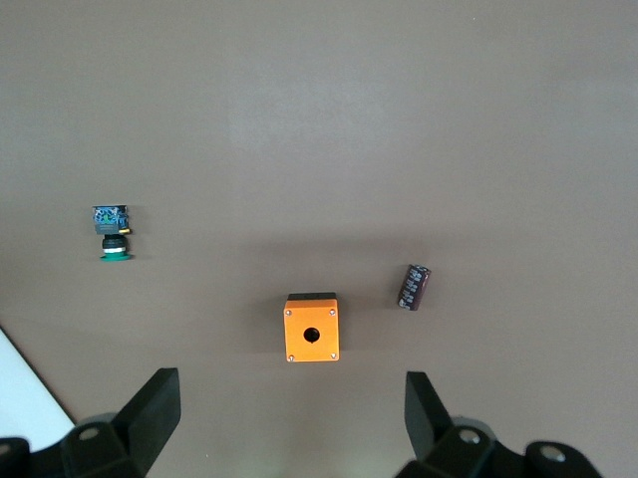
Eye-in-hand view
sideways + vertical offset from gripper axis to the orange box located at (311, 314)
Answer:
0.001 metres to the right, then 0.079 metres down
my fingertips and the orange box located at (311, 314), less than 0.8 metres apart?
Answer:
yes
